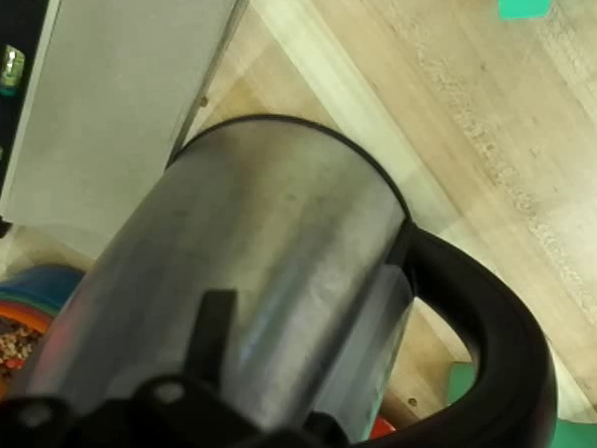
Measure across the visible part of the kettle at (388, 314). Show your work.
Actual size ≈ 18.8 cm
Opposite edges: (108, 245), (549, 354)
Size in the image = √((549 - 108)² + (354 - 245)²) = 454 px
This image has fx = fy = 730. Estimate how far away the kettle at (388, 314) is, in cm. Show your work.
Distance = focal length × actual size / size in the image = 730 × 18.8 / 454 = 30.2 cm
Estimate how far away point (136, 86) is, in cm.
38.3
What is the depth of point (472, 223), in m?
0.39
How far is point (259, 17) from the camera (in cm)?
36.1
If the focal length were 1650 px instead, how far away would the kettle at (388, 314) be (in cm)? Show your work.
Distance = focal length × actual size / size in the image = 1650 × 18.8 / 454 = 68.3 cm
